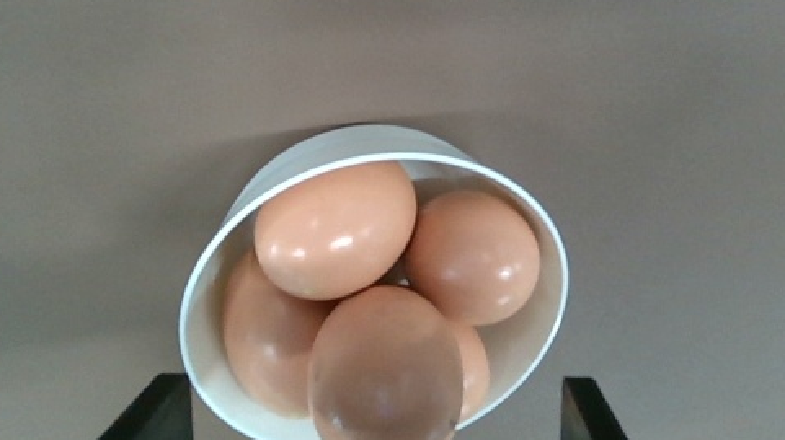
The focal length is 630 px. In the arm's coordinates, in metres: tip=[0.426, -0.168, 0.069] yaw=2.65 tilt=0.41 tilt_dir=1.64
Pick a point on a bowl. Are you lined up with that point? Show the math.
Bowl: pixel (214, 382)
Spot straight below the gripper: (381, 390)
Gap right in the image ≈ -0.046 m
Gap up in the image ≈ -0.019 m
Image right, in the arm's axes = (cos(yaw), sin(yaw)) = (cos(2.65), sin(2.65)) = (-0.882, 0.472)
Image up, in the arm's axes = (-sin(yaw), cos(yaw)) = (-0.472, -0.882)
Move = gap right * image right + gap up * image up = -0.046 * (-0.882, 0.472) + (-0.019) * (-0.472, -0.882) = (0.050, -0.005) m
New position = tip + move = (0.426, -0.168) + (0.050, -0.005) = (0.476, -0.173) m
Length of the move = sqrt(0.050^2 + (-0.005)^2) = 0.050 m
Lined up (within 0.02 m)? 0.050 >= 0.02, so no
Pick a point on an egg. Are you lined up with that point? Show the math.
Egg: pixel (330, 235)
Spot straight below the gripper: (381, 390)
Gap right in the image ≈ -0.008 m
Gap up in the image ≈ 0.033 m
Image right, in the arm's axes = (cos(yaw), sin(yaw)) = (cos(2.65), sin(2.65)) = (-0.882, 0.472)
Image up, in the arm's axes = (-sin(yaw), cos(yaw)) = (-0.472, -0.882)
Move = gap right * image right + gap up * image up = -0.008 * (-0.882, 0.472) + 0.033 * (-0.472, -0.882) = (-0.009, -0.033) m
New position = tip + move = (0.426, -0.168) + (-0.009, -0.033) = (0.417, -0.201) m
Length of the move = sqrt((-0.009)^2 + (-0.033)^2) = 0.034 m
Lined up (within 0.02 m)? 0.034 >= 0.02, so no
